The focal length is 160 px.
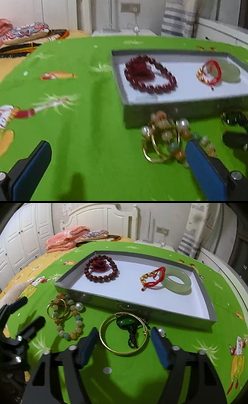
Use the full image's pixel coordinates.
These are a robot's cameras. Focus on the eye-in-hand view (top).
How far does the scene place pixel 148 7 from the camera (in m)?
1.276

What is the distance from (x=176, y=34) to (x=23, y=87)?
110.2cm

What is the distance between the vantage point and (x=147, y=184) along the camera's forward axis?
0.405 feet

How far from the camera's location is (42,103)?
0.207 m

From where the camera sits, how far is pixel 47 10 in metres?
1.160

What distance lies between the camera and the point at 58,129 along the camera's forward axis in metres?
0.172

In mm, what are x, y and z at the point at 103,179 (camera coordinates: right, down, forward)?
(-17, 68, 127)

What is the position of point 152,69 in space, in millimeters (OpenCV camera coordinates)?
(53, -56, 292)

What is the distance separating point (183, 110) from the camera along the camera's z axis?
0.567 ft

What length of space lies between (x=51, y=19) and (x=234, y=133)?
1.510m

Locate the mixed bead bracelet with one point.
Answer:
[161,139]

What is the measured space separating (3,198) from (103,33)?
132.5 cm

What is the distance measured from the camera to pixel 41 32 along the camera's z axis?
93.5cm

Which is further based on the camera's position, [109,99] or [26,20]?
[26,20]

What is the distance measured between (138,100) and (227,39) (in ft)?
2.387

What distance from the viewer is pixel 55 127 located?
172mm

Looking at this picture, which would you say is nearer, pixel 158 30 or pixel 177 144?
pixel 177 144

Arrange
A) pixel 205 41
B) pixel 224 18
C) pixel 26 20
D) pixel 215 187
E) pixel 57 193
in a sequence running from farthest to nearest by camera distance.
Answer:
pixel 26 20, pixel 224 18, pixel 205 41, pixel 57 193, pixel 215 187
